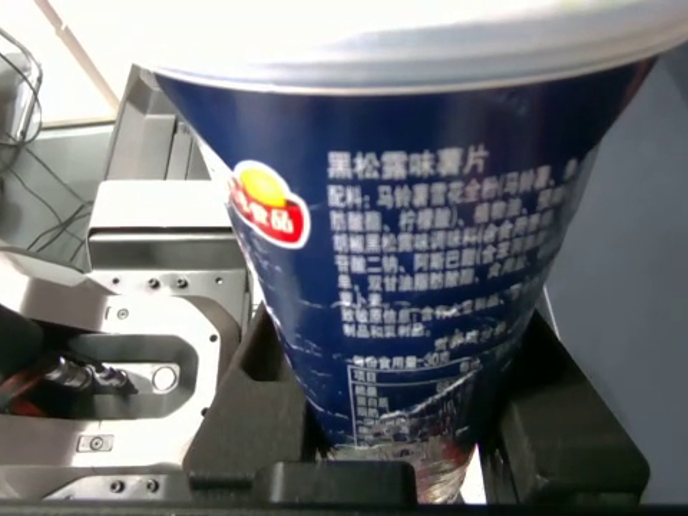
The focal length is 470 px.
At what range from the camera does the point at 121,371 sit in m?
0.38

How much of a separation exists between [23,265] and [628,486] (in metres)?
0.44

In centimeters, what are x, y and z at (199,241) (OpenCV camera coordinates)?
(-12.7, -1.5, 41.7)

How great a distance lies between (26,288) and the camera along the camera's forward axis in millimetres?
365

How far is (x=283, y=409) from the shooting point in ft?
0.26

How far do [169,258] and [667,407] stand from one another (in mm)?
380

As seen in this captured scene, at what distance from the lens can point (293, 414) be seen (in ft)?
0.26

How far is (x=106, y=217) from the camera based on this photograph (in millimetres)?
421

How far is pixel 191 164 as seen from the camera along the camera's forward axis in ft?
1.49

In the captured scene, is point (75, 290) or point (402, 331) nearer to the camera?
point (402, 331)

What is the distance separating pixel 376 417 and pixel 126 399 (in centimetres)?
35.4

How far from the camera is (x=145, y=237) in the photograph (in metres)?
0.42

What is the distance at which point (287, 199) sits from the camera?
50mm

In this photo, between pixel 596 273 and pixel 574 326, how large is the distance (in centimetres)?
3.4

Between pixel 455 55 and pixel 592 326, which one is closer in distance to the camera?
pixel 455 55

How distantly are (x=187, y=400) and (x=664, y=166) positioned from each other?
0.37 m

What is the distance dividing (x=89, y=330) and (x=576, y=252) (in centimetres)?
36.2

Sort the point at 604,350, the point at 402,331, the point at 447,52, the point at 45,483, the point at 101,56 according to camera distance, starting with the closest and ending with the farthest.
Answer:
the point at 447,52 → the point at 402,331 → the point at 604,350 → the point at 45,483 → the point at 101,56

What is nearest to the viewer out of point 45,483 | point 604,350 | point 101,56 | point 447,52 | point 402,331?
point 447,52

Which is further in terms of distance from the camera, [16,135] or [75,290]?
[16,135]

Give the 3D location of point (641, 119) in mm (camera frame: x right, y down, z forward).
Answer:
(184, -86, 287)

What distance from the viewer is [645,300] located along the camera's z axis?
0.24m

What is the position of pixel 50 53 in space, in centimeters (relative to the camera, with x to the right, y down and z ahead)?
(-100.0, -69.8, 159.9)
